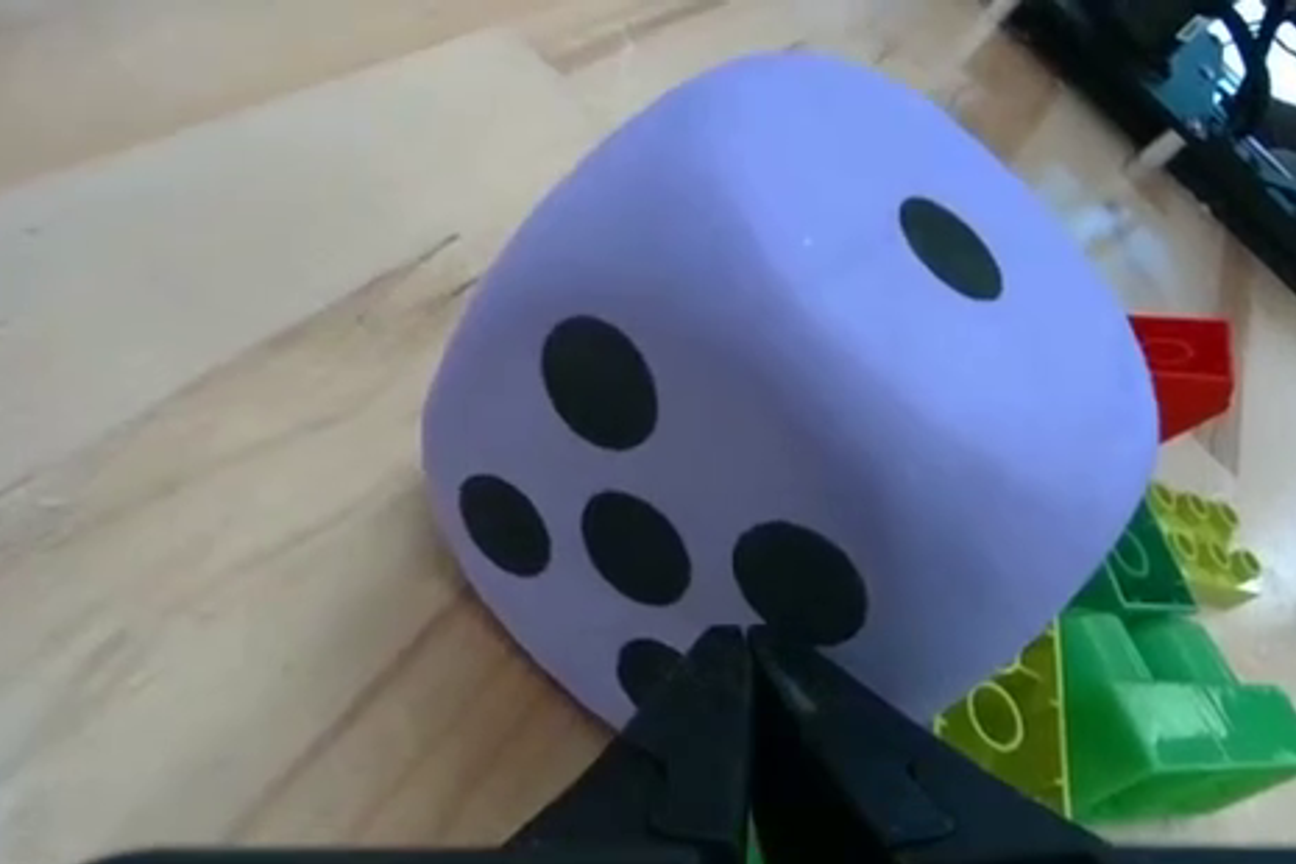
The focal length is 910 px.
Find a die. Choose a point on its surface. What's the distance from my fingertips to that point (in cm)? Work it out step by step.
Where the fingertips would meet: pixel (755, 668), depth ≈ 11.0 cm
Die: pixel (792, 399), depth ≈ 9.4 cm
Ahead = object depth − fingertip depth = 9.4 − 11.0 = -1.6 cm
Right of the fingertips ≈ 0.2 cm
Down from the fingertips ≈ -3.0 cm
Distance = √(ahead² + right² + down²) = √((-1.6)² + 0.2² + (-3.0)²) = 3.4 cm
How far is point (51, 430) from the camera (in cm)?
12.8
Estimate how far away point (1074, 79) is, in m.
0.453
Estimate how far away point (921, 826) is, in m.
0.061
